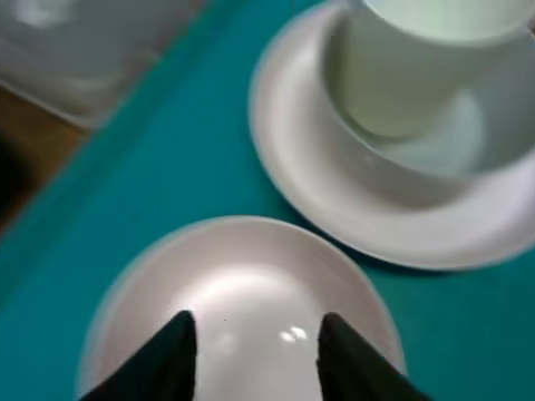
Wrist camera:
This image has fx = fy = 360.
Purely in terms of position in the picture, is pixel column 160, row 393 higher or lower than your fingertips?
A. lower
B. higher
A
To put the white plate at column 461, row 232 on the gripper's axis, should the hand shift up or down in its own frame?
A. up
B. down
B
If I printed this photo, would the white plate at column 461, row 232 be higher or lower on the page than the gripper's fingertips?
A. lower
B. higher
B
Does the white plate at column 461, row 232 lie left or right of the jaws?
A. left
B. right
B
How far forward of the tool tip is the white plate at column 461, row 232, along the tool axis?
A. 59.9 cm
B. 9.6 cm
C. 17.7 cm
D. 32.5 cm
B
